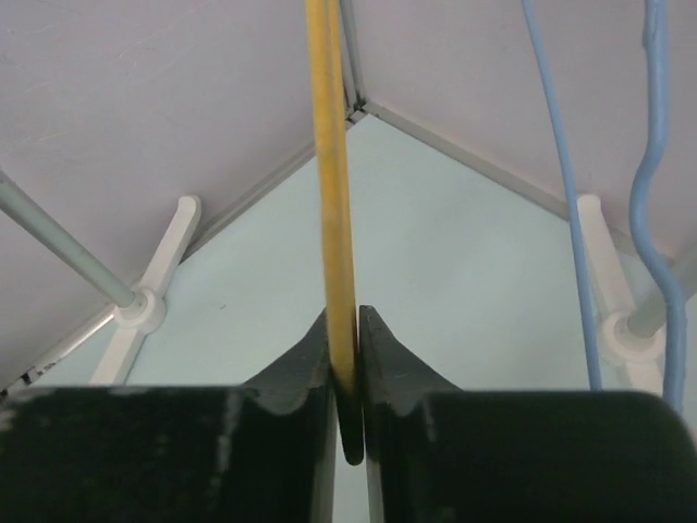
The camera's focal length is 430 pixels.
Q1. From where the camera sits, does pixel <266, 135> lie nearer than pixel <160, 38>? (yes/no)
A1. no

Q2. Estimate the real-world distance between pixel <645, 173> and pixel <160, 38>. Use cm.
A2. about 55.9 centimeters

Q3. Distance from camera: which is greater, pixel <526, 131> or pixel <645, 173>?
A3. pixel <526, 131>

